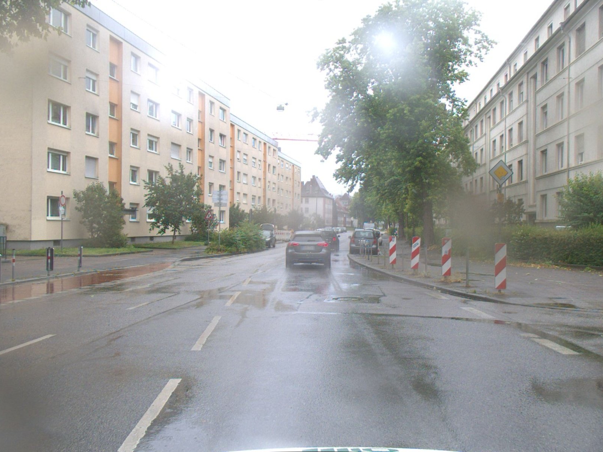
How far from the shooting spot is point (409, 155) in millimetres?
39165

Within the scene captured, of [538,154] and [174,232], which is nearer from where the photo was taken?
[538,154]

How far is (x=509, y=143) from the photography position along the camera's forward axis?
53366 millimetres

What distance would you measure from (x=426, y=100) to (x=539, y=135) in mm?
11044

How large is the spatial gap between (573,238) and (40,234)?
28819 mm

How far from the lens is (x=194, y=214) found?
49.8 metres

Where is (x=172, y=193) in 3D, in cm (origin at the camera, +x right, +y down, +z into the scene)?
(-989, -236, 4684)

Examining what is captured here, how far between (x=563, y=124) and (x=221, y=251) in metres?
23.1

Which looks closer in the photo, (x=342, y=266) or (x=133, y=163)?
(x=342, y=266)

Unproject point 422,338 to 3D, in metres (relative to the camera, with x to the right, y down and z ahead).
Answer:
(3.31, 2.94, 16.56)

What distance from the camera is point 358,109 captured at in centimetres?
4013

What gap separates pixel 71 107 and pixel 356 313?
1002 inches

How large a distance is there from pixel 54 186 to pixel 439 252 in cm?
2793

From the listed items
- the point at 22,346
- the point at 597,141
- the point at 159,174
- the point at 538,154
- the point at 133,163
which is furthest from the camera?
the point at 159,174

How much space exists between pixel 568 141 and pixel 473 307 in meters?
24.5

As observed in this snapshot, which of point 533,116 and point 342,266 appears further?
point 533,116

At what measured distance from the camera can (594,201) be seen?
22225 millimetres

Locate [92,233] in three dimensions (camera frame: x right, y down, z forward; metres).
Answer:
(-13.50, 0.46, 39.72)

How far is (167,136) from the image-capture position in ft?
177

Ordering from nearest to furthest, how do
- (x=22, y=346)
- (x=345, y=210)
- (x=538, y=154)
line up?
1. (x=22, y=346)
2. (x=345, y=210)
3. (x=538, y=154)

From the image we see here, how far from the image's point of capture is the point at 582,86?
35.2 meters

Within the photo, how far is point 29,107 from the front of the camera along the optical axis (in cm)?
3512

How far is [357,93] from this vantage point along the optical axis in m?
45.2
